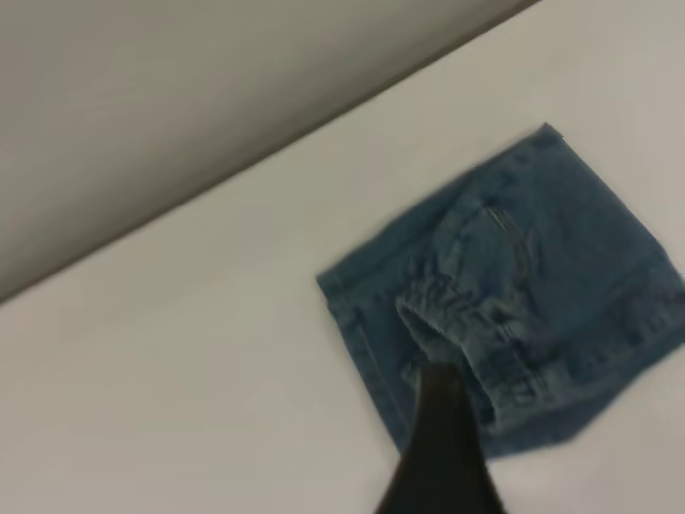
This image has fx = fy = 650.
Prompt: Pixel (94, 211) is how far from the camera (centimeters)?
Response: roughly 68.5 centimetres

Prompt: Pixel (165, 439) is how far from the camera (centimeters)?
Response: roughly 59.3 centimetres

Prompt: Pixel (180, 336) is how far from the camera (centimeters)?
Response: roughly 62.3 centimetres

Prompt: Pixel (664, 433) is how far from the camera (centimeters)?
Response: roughly 54.8 centimetres

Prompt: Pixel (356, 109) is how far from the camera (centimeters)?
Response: roughly 68.5 centimetres

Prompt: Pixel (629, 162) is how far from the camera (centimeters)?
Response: roughly 63.0 centimetres

